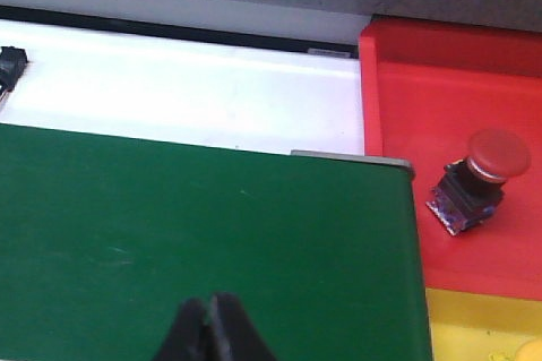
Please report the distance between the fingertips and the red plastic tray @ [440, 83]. roughly 43.1 centimetres
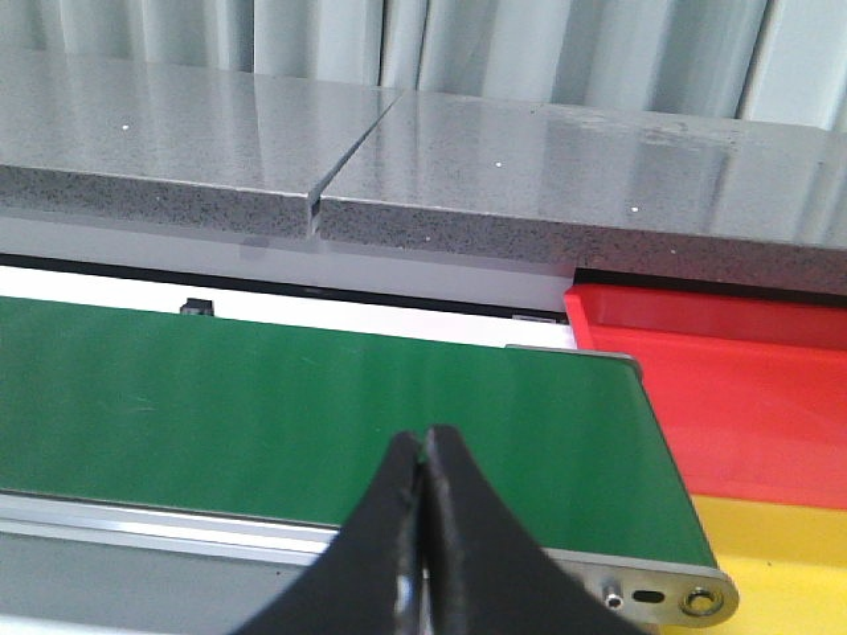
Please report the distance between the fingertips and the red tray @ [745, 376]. roughly 44.4 centimetres
